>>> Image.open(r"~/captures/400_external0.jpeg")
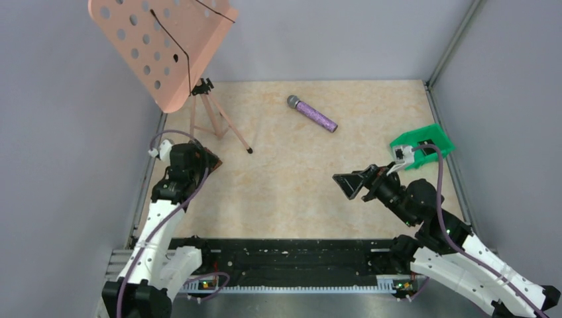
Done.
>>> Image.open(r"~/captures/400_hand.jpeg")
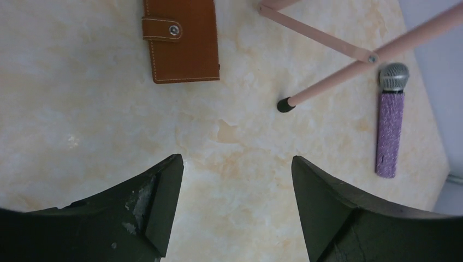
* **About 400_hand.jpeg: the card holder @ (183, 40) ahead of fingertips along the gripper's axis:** 0.15 m.
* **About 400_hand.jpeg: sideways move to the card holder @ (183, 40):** Left: 0.06 m.
